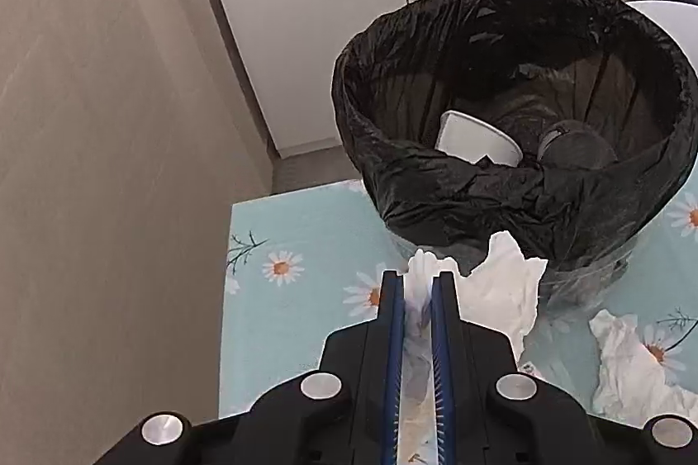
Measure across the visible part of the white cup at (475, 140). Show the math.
Real size ≈ 7.6 cm
Edges: (441, 129), (522, 157)
Size in pixels = √((522 − 441)² + (157 − 129)²) = 86 px
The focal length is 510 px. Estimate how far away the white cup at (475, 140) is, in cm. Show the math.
Depth = focal length × real size ÷ size in pixels = 510 × 7.6 ÷ 86 = 45.1 cm
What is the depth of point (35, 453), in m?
0.32
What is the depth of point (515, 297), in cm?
13.7
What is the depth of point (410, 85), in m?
0.43
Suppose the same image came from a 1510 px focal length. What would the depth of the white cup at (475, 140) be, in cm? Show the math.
Depth = focal length × real size ÷ size in pixels = 1510 × 7.6 ÷ 86 = 133.4 cm
